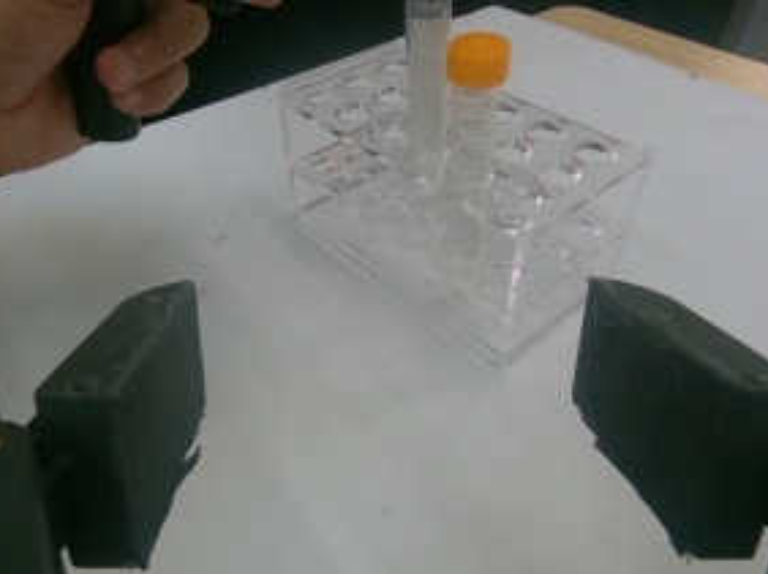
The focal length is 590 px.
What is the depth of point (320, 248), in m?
0.319
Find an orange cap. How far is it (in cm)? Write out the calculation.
Pixel: (477, 47)
Endpoints: (448, 61), (507, 61)
Size in pixels = 507 - 448 = 59 px
Real size ≈ 1.9 cm
Depth = focal length · real size / size in pixels = 590 · 1.9 / 59 = 19.0 cm
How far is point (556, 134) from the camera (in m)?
0.255
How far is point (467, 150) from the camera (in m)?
0.218
